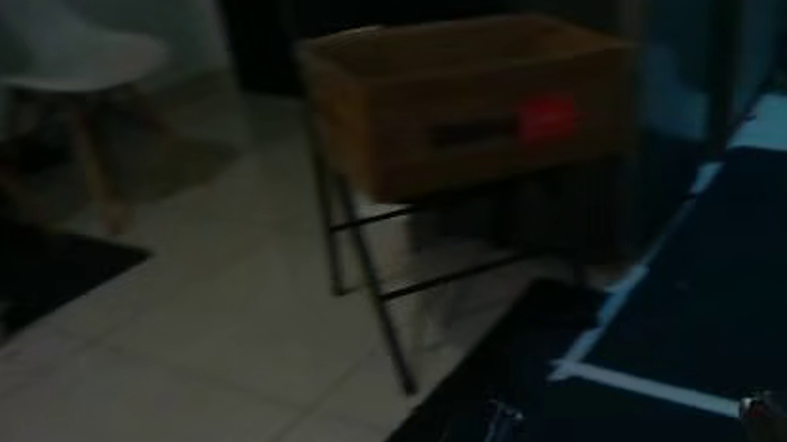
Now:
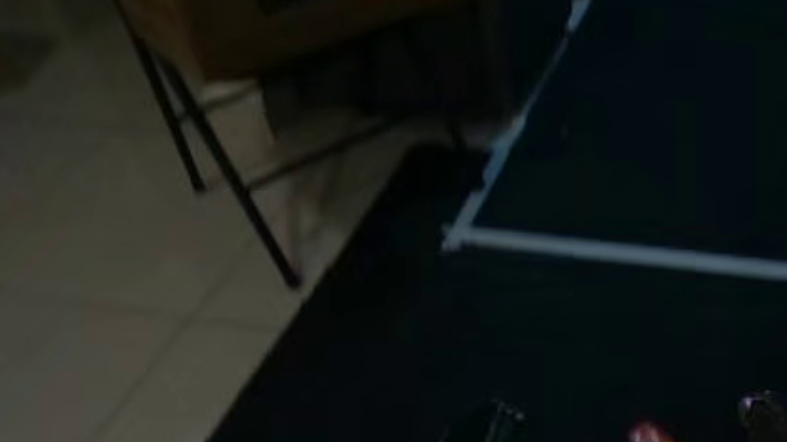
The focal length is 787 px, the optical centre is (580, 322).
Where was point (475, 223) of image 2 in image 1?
[586, 359]
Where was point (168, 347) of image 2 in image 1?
[286, 433]
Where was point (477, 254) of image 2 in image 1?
[584, 387]
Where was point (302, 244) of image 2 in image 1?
[422, 355]
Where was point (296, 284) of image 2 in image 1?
[411, 391]
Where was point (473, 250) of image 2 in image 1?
[580, 383]
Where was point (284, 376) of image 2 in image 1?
out of view
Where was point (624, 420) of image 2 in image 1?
out of view
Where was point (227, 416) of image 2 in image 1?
out of view
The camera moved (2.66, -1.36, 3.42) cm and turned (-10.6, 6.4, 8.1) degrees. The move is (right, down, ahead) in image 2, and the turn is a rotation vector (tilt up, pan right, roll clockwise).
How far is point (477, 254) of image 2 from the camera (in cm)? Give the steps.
In image 1: (584, 387)
Lens distortion: small
Without the rotation = (584, 387) rotated by (10.6, -6.4, -8.1) degrees = (495, 246)
Shift in x = 495 - 477 = 18 px
Pixels from centre = 495 - 580 = -85 px
Depth = (focal length × move right - pixels from centre × move ahead) / shift = (787 × 2.66 - (-85) × 3.42) / 18 = (2093.42 - (-290.7)) / 18 = 2384.12 / 18 = 132.5 cm
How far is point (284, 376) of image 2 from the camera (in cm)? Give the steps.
In image 1: out of view, so can't triangulate
Depth ≈ 113.2 cm
